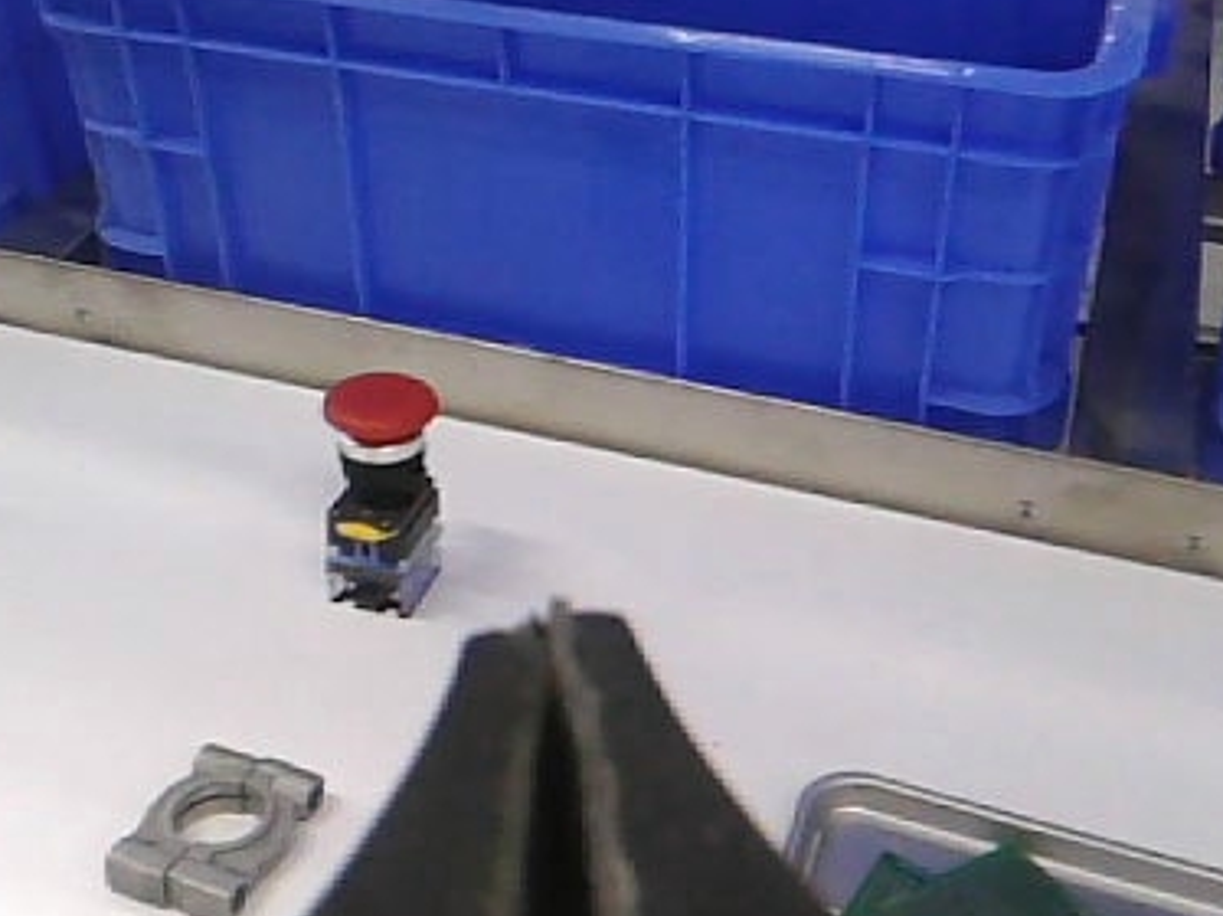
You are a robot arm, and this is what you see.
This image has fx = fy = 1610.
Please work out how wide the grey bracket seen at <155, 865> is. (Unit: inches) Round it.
2 in
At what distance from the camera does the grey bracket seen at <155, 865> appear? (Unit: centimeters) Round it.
43 cm, roughly.
